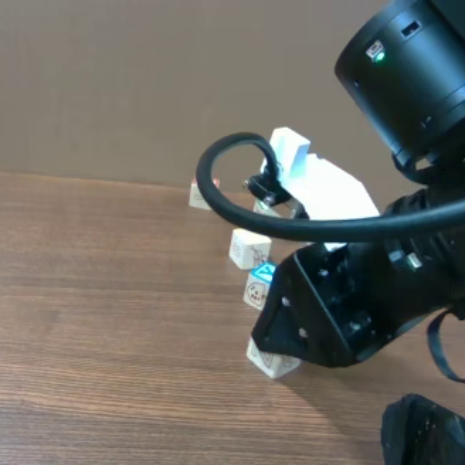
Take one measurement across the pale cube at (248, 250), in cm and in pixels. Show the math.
Physical size ≈ 3.6 cm
Edge pixels: (232, 245), (267, 257)
Apparent size = √((267 - 232)² + (257 - 245)²) = 37 px
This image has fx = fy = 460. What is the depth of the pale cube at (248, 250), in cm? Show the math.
Depth = focal length · physical size / apparent size = 460 · 3.6 / 37 = 44.8 cm
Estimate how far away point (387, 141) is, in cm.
21.0
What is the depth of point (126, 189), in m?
0.596
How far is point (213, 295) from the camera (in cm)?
41.6
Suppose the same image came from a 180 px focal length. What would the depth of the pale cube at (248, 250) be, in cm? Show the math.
Depth = focal length · physical size / apparent size = 180 · 3.6 / 37 = 17.5 cm
